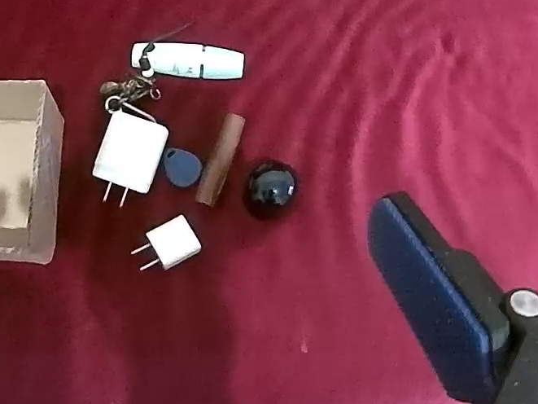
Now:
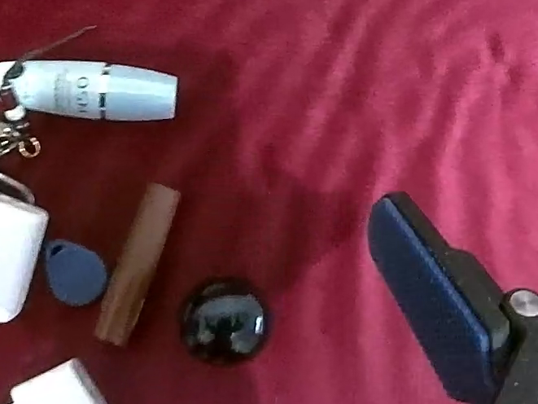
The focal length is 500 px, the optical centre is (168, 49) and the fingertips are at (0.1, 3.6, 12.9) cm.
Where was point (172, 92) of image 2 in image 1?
[241, 63]
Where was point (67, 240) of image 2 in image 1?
[177, 148]
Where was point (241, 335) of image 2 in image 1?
[279, 195]
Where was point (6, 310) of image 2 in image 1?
[143, 185]
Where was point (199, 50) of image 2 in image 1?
[253, 37]
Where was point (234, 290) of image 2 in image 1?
[276, 168]
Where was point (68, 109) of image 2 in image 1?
[181, 72]
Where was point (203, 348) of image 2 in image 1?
[258, 202]
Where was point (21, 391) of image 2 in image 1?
[153, 234]
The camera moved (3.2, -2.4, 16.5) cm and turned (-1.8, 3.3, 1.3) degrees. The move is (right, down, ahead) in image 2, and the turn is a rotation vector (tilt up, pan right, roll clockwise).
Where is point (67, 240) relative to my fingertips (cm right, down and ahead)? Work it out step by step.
In image 1: (177, 148)
Lens distortion: too large to triangulate
Depth by eye ~ 21.2 cm
Right of the camera ~ -4.6 cm
Down from the camera ~ 8.7 cm
Offset = (right, down, depth) - fingertips = (-4.6, 8.7, 21.2) - (0.1, 3.6, 12.9) = (-4.7, 5.1, 8.3) cm
Between the fingers? no
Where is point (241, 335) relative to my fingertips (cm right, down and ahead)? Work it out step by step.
In image 1: (279, 195)
Lens distortion: too large to triangulate
Depth by eye ~ 16.3 cm
Right of the camera ~ 2.7 cm
Down from the camera ~ 10.7 cm
Offset = (right, down, depth) - fingertips = (2.7, 10.7, 16.3) - (0.1, 3.6, 12.9) = (2.6, 7.1, 3.4) cm
Between the fingers? no
